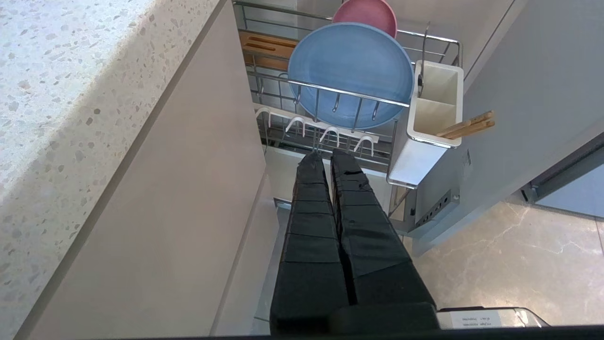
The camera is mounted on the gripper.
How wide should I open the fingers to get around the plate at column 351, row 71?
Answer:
It measures about 0.20 m.
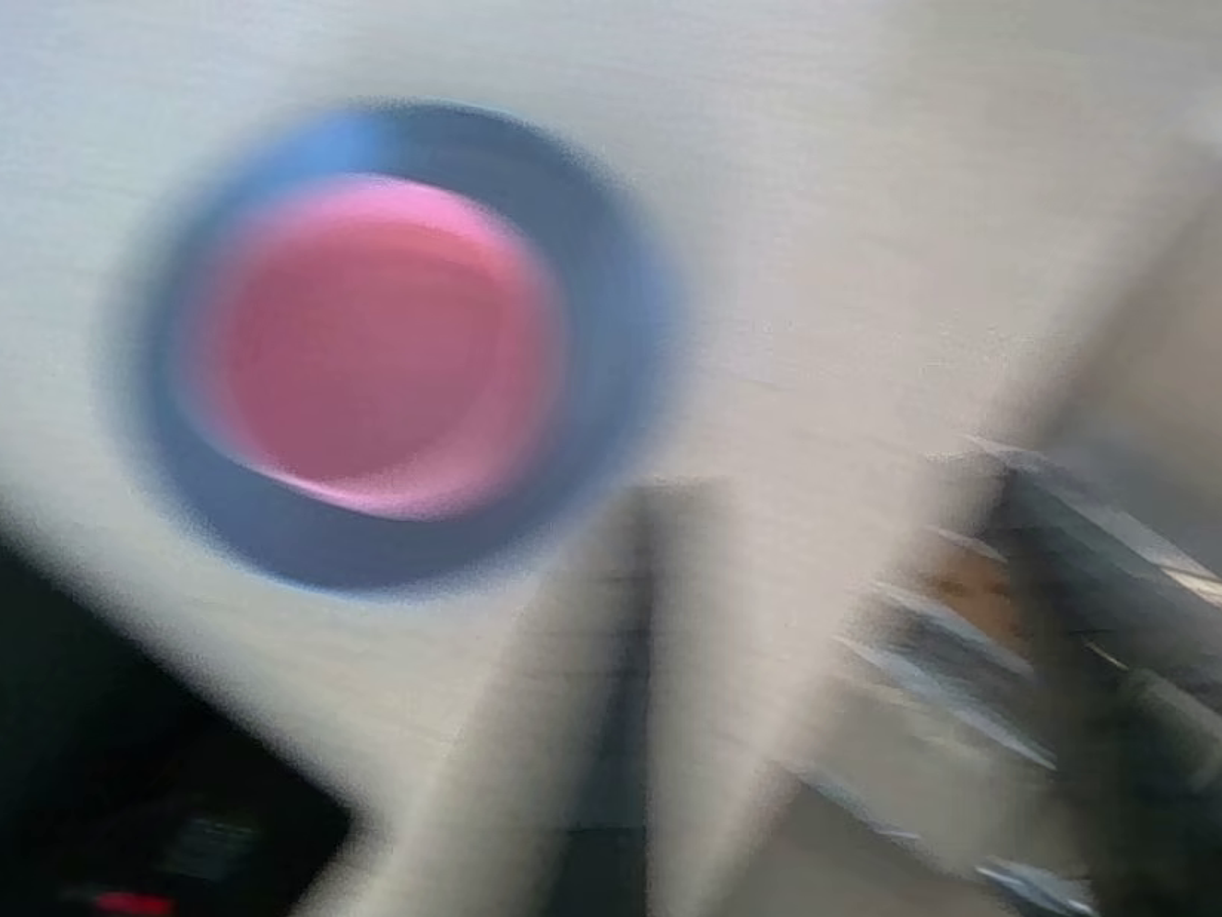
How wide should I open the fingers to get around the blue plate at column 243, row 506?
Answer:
It measures about 0.22 m.
